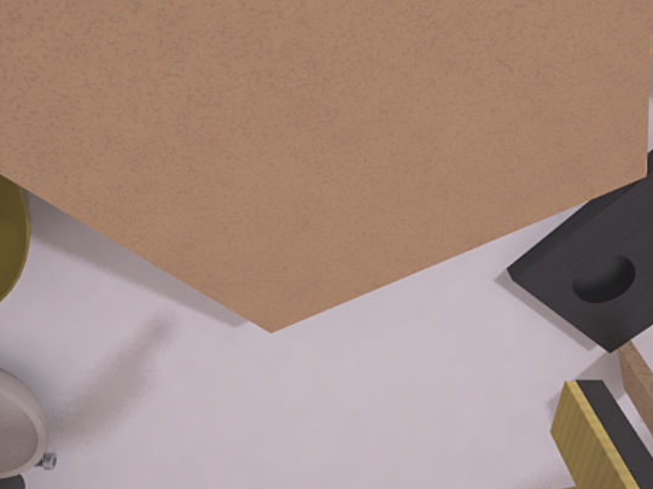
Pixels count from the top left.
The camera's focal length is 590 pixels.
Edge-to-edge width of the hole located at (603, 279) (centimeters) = 2.9
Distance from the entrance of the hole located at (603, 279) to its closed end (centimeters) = 0.7
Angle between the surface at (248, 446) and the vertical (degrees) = 90
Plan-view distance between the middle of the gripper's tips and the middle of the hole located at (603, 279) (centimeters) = 18.2
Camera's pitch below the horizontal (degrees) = 55
